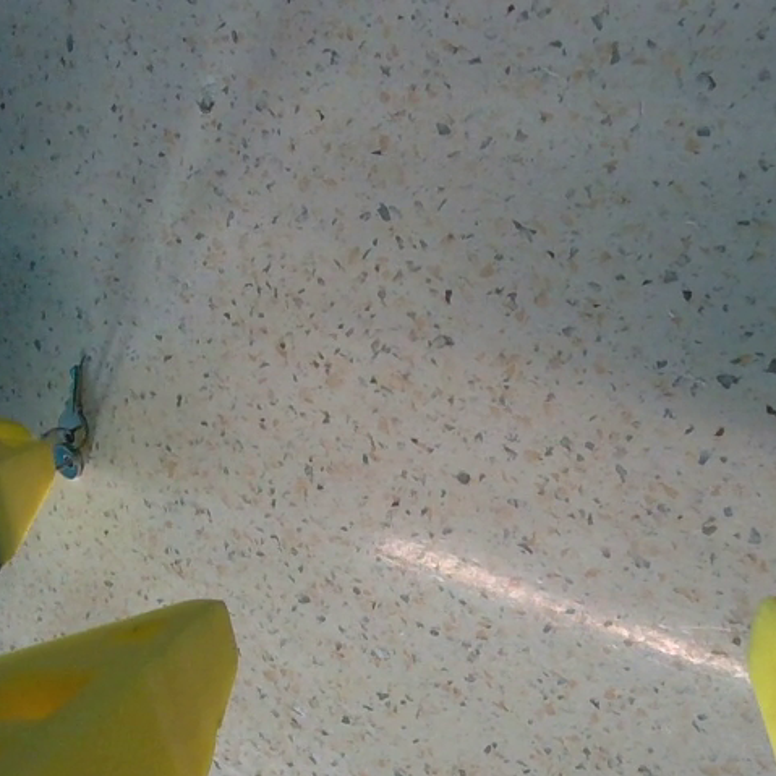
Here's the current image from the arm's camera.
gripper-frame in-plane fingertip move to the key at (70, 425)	6.0 inches left / 1.5 inches down
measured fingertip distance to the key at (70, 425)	8.1 inches
